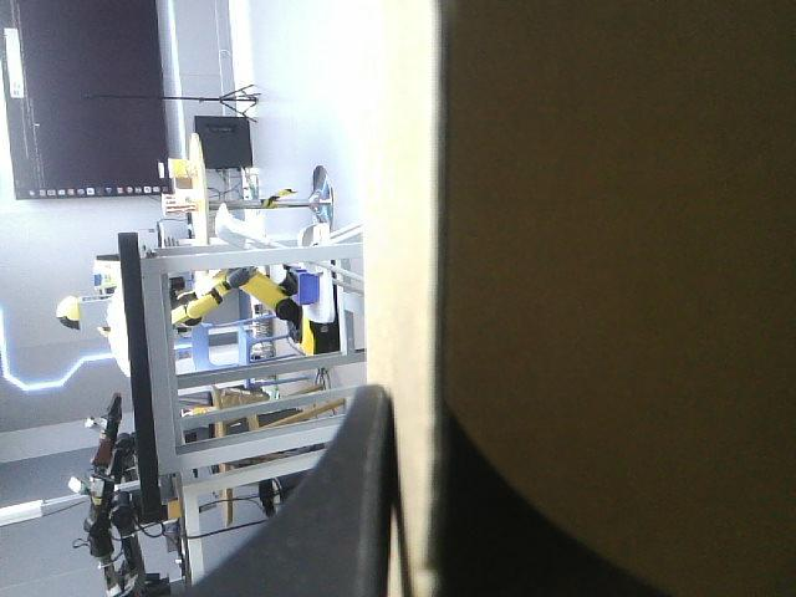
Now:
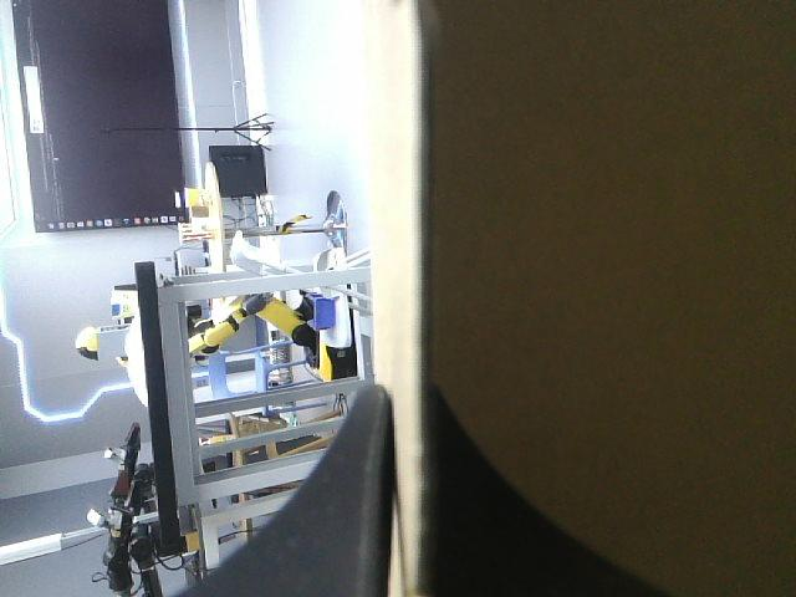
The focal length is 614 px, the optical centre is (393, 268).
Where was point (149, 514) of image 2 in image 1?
[131, 482]
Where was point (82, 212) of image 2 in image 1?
[63, 180]
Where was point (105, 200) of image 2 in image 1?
[86, 169]
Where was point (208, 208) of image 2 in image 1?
[192, 179]
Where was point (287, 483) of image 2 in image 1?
[268, 454]
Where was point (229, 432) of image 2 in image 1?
[211, 403]
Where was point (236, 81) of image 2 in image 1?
[223, 50]
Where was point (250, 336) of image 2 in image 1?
[233, 309]
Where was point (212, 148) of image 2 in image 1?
[197, 118]
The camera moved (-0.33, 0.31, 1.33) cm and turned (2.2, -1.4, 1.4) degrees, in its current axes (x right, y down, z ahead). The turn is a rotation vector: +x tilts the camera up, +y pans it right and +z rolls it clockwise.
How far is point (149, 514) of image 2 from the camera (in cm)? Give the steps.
Same point in image 1: (131, 482)
Lens distortion: small
Without the rotation = (131, 482) rotated by (-2.2, 1.4, -1.4) degrees = (151, 513)
Parallax in x = 151 - 149 = 2 px, too small to triangulate
Estimated depth ≈ 207.6 cm
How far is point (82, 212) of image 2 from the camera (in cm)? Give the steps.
Same point in image 1: (63, 180)
Lens distortion: small
Without the rotation = (63, 180) rotated by (-2.2, 1.4, -1.4) degrees = (82, 213)
Parallax in y = 213 - 212 = 1 px, too small to triangulate
Estimated depth ≈ 527.4 cm
